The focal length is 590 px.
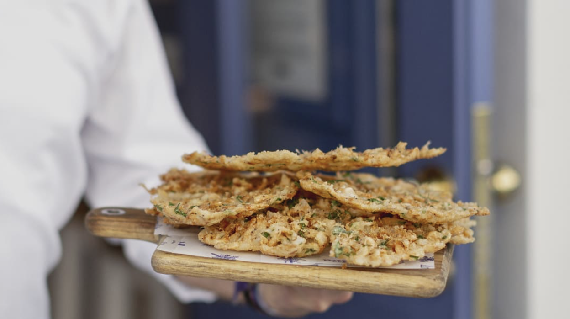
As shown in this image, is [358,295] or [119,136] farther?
[358,295]

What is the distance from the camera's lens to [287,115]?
9.06ft

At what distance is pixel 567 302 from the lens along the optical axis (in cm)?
166

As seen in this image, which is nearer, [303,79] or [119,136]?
[119,136]

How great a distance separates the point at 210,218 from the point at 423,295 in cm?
28

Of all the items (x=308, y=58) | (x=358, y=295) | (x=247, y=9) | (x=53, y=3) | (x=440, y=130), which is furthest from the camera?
(x=247, y=9)

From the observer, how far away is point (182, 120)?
4.98ft

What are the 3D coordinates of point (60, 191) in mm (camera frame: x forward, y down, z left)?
(1315, 70, 497)

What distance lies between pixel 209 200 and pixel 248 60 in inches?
89.4

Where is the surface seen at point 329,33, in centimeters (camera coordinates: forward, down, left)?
(224, -48, -17)

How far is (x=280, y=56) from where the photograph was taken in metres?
2.88

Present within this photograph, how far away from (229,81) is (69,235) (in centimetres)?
88

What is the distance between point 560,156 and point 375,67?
23.8 inches

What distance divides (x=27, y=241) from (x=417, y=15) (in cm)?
112

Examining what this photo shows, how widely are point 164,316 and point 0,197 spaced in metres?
1.56

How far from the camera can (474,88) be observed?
1.58 meters

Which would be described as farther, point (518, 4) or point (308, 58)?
point (308, 58)

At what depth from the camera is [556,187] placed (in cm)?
164

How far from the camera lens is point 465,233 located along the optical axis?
0.82 meters

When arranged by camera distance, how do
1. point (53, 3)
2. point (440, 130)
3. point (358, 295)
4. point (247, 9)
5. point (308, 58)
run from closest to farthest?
point (53, 3) → point (440, 130) → point (358, 295) → point (308, 58) → point (247, 9)

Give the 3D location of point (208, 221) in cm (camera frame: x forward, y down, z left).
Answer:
(76, 8, 10)

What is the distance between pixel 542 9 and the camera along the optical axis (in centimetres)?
157

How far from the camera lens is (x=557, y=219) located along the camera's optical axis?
1656 mm
